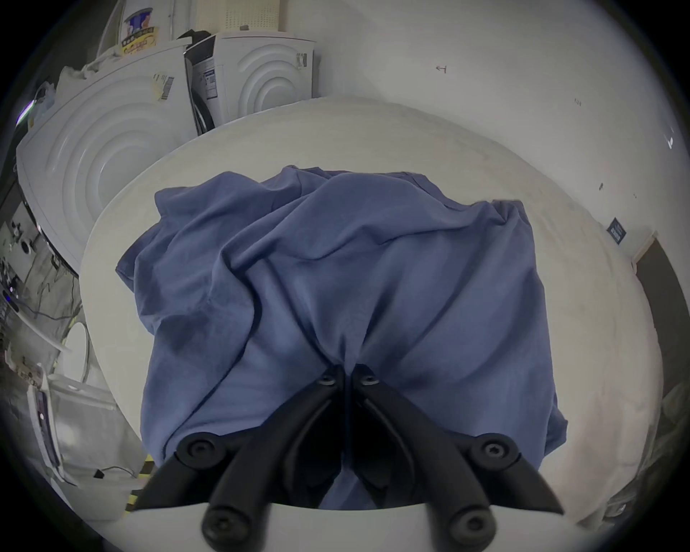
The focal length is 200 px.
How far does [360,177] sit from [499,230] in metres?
0.151

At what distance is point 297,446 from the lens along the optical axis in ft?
0.158

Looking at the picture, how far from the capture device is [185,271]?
0.404ft

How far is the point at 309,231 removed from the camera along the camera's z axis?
0.446 ft

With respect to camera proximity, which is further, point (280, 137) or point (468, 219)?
point (280, 137)

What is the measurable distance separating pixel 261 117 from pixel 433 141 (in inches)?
16.76

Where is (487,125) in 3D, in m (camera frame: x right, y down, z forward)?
(0.642, -0.683, 0.605)

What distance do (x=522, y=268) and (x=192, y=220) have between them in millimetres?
301

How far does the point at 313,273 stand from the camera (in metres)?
0.133

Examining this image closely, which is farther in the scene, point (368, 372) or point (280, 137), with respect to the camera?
point (280, 137)

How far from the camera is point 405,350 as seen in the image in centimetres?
11.3

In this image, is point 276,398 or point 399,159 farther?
point 399,159

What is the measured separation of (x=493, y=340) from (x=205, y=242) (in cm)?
22.7

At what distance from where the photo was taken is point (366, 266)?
140mm

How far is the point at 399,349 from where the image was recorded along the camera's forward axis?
113mm

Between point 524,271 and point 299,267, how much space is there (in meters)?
0.199

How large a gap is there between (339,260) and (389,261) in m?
0.035

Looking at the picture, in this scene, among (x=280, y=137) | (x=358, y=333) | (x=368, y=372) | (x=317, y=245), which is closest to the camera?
(x=368, y=372)

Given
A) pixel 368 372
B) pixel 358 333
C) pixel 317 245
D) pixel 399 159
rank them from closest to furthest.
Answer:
pixel 368 372 < pixel 358 333 < pixel 317 245 < pixel 399 159

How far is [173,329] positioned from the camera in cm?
9.5

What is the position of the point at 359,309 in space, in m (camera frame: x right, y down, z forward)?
(0.009, 0.020, 0.121)

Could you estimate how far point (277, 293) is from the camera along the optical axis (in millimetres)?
121

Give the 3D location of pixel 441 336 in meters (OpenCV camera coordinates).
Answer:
(0.060, 0.037, 0.116)
